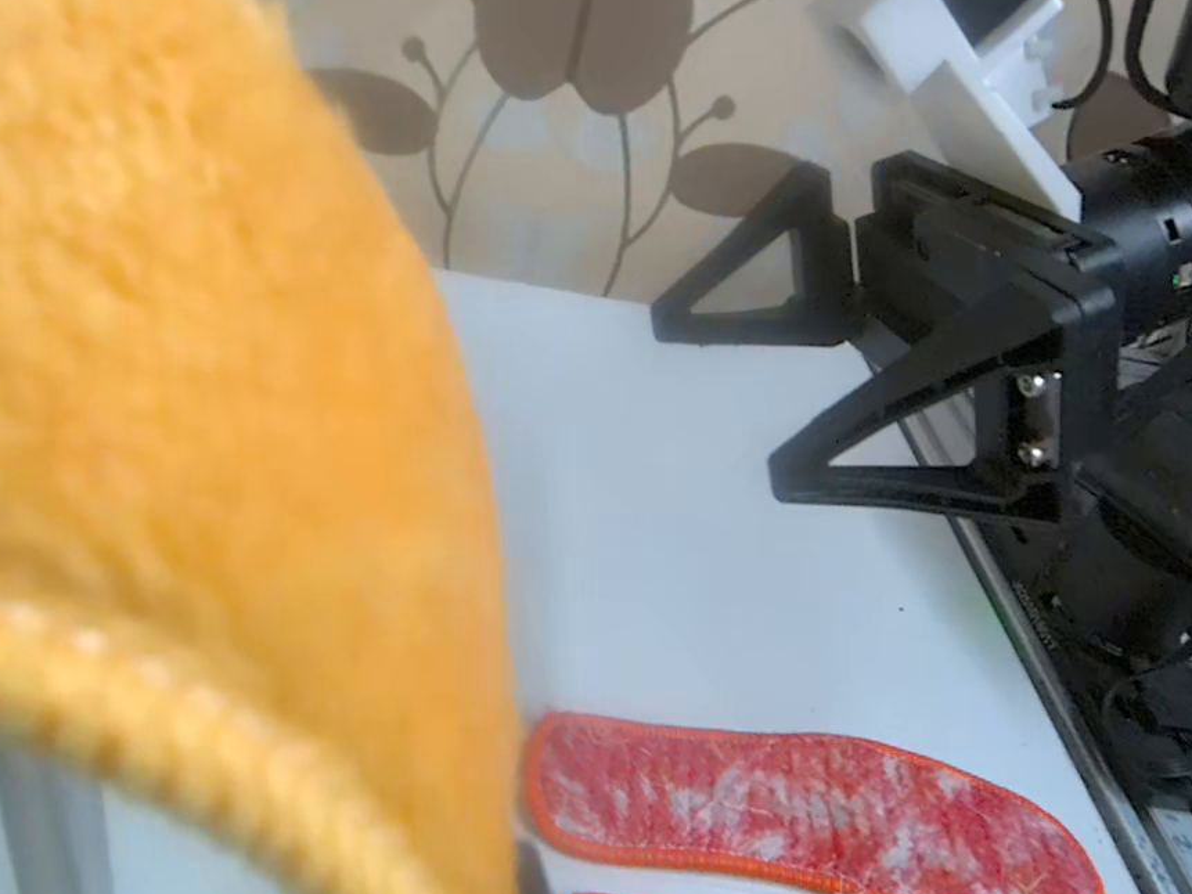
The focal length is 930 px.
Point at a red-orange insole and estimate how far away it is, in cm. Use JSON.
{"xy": [847, 815], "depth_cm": 38.6}
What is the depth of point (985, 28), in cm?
24.8
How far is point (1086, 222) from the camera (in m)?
0.267
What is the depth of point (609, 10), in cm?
65.1
